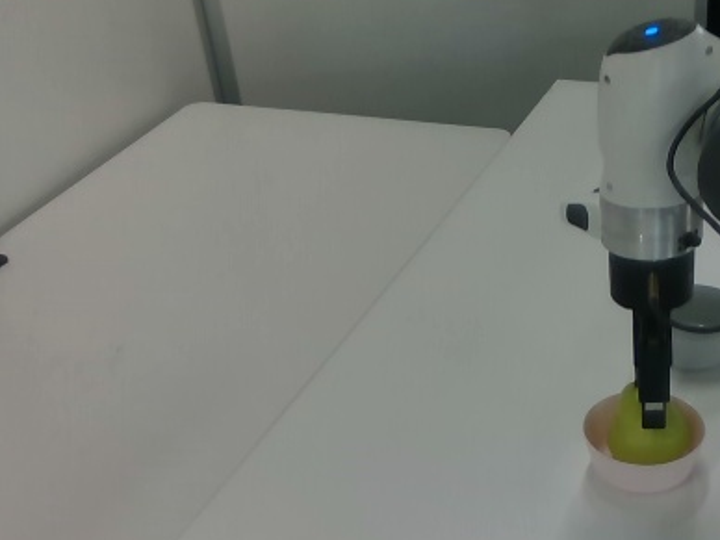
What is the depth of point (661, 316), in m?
0.972
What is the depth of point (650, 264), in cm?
97.7
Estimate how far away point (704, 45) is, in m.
0.861
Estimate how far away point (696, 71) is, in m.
0.864
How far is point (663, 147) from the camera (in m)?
0.881
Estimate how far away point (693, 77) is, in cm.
86.4
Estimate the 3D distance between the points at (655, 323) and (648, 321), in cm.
0.7
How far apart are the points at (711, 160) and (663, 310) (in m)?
0.184
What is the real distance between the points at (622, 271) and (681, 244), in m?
0.058
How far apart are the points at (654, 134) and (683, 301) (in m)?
0.162
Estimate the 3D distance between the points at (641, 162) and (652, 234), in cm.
6.3
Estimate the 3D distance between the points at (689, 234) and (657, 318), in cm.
8.1
